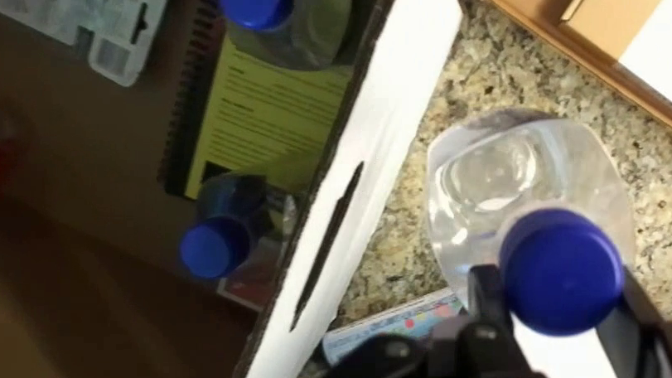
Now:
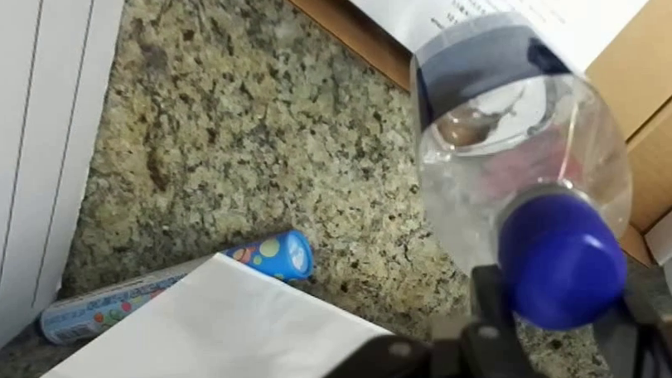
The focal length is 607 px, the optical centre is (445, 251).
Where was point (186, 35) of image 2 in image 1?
[487, 90]
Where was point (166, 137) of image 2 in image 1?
hidden
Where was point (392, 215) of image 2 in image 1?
[640, 229]
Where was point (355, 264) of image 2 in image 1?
hidden
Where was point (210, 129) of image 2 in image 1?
hidden
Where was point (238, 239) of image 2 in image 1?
hidden
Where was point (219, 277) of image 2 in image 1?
hidden
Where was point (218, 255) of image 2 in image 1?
hidden
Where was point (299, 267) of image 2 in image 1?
hidden
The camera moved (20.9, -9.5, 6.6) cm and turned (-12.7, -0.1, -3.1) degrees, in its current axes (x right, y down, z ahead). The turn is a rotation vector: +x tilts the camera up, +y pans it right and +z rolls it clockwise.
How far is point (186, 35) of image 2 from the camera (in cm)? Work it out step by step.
In image 1: (487, 90)
Lens distortion: small
With the camera's turn undone = (487, 90) rotated by (12.7, 0.1, 3.1) degrees = (505, -63)
Parallax in x = 505 − 186 = 319 px
Pixels from centre = 505 − 445 = 60 px
Depth = (focal length × move right − pixels from centre × move ahead) ÷ parallax = (607 × 20.9 − 60 × 6.6) ÷ 319 = (12686.3 − 396) ÷ 319 = 12290.3 ÷ 319 = 38.5 cm
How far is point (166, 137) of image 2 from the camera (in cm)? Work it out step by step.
In image 1: hidden, so can't triangulate
Depth by eye ≈ 42.0 cm
